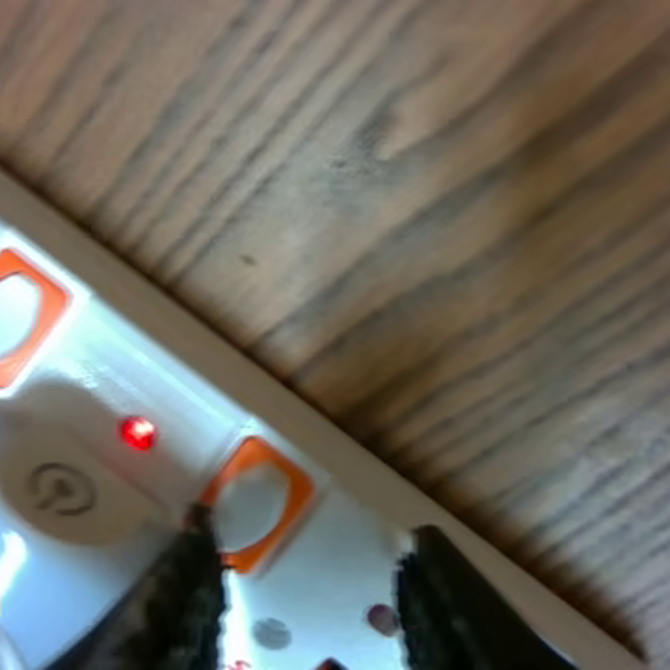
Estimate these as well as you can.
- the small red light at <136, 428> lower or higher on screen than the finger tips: Higher
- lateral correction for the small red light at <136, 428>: Left 0.03 metres
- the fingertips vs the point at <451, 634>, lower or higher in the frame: Higher
